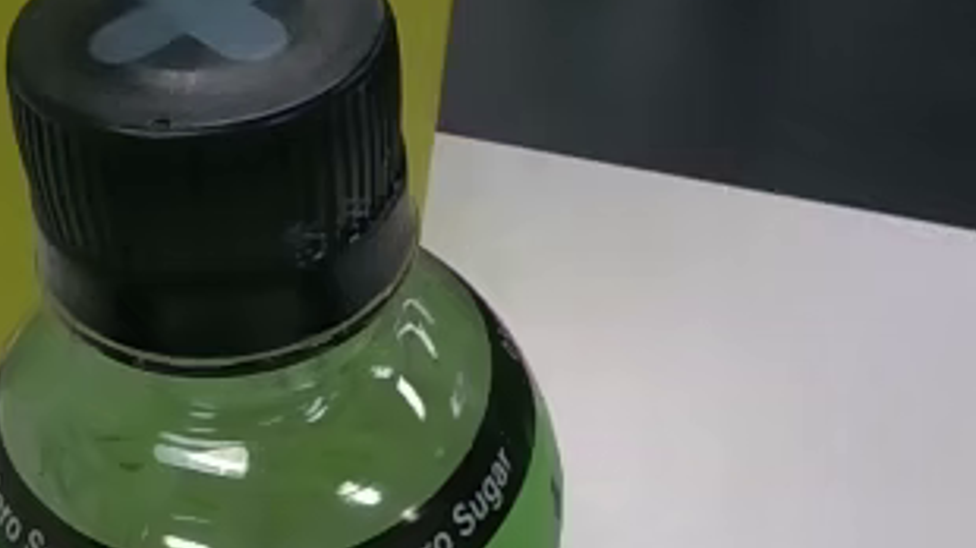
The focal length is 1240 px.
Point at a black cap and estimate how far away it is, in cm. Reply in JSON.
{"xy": [196, 146], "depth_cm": 8.3}
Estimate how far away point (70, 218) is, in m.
0.09
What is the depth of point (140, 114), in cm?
8.4
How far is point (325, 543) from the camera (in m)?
0.10
